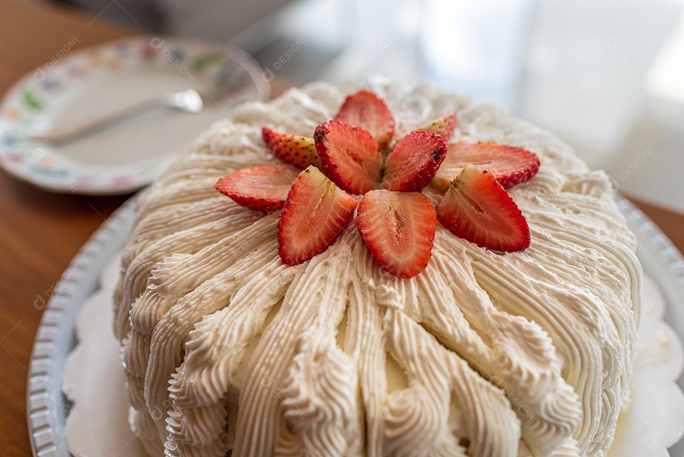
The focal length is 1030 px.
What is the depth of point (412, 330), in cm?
43.2
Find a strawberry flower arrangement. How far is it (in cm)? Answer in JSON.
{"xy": [384, 186], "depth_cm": 47.8}
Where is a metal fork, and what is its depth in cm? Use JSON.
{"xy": [151, 104], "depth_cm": 69.6}
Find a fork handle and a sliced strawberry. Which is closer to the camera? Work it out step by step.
Fork handle: at (102, 121), depth ≈ 68.9 cm
Sliced strawberry: at (489, 161), depth ≈ 48.6 cm
Compare the depths: 48.6 < 68.9
Closer to the camera: sliced strawberry
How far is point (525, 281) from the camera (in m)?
0.45
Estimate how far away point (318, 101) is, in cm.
54.8
